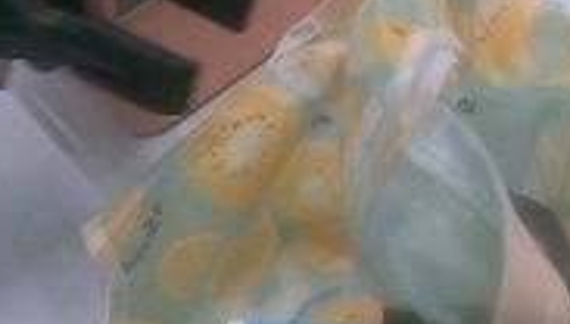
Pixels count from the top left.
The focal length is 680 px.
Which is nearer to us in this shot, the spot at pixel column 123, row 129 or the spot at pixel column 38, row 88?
spot at pixel column 123, row 129
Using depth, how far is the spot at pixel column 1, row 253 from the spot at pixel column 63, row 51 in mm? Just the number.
230
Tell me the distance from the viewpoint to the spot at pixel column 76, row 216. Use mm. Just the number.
401
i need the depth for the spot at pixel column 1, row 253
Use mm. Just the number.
403
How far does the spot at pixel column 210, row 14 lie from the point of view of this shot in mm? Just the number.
286
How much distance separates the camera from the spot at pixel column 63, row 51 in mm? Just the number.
208
